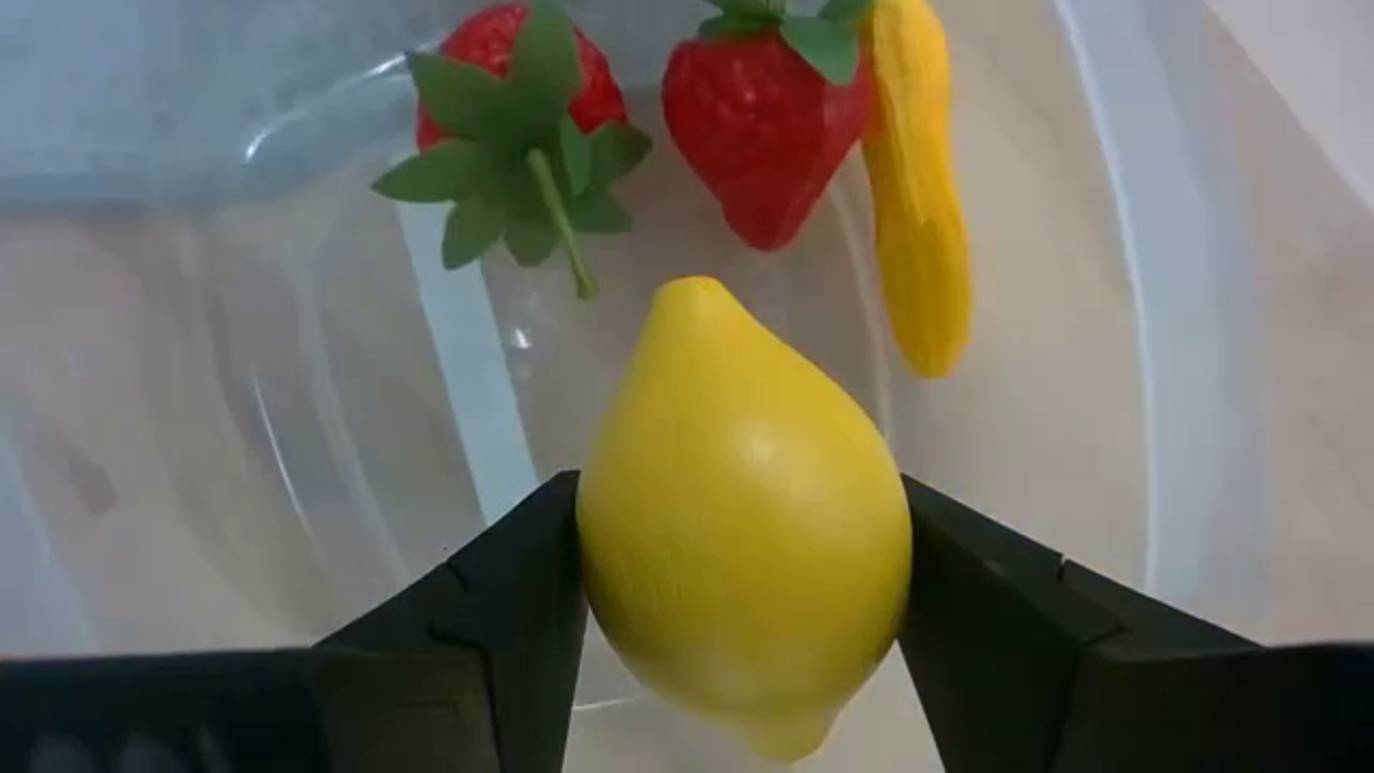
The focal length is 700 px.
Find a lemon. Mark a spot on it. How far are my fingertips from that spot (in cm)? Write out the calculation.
Where the fingertips would meet: pixel (751, 505), depth ≈ 10.9 cm
Lemon: pixel (741, 501), depth ≈ 8.0 cm
Forward = object depth - fingertip depth = 8.0 - 10.9 = -2.9 cm
Right of the fingertips ≈ -0.4 cm
Down from the fingertips ≈ -0.5 cm
Straight-line distance = √(forward² + right² + down²) = √((-2.9)² + (-0.4)² + (-0.5)²) = 3.0 cm
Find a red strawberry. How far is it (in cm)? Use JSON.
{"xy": [479, 44], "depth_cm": 9.8}
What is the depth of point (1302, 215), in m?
0.139
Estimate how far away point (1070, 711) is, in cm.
6.2
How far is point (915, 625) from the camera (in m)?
0.090
